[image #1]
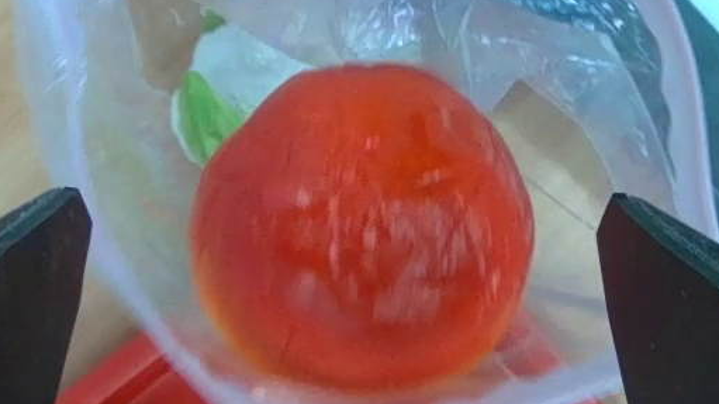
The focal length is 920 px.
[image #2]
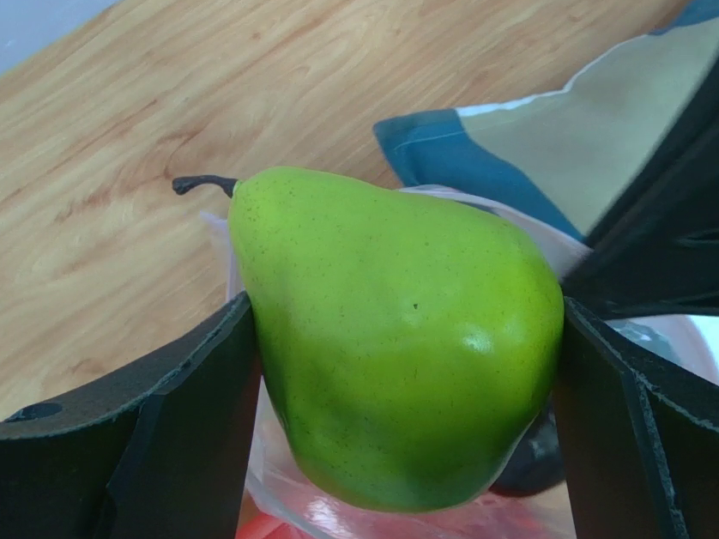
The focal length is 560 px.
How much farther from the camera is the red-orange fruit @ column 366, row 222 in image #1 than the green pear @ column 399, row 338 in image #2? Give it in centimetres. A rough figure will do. 6 centimetres.
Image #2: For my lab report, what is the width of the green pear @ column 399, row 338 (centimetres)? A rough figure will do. 7 centimetres.
